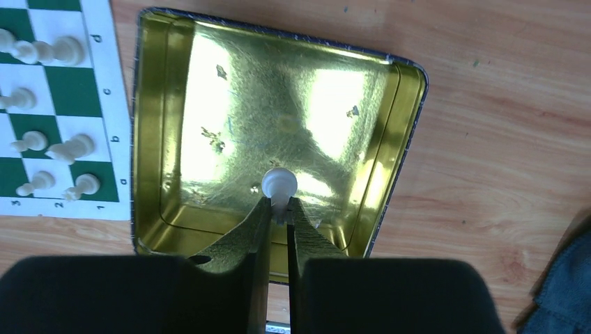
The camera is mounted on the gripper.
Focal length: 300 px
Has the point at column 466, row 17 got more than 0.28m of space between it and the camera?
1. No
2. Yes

1.

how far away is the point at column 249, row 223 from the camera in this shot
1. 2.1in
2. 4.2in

2.

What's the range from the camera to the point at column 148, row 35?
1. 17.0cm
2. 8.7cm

1.

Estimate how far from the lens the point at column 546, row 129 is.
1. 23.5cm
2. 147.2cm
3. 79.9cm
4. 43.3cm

1.

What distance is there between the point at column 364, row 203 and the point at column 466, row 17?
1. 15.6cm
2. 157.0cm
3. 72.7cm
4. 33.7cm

1.

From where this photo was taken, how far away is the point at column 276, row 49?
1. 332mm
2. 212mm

2.

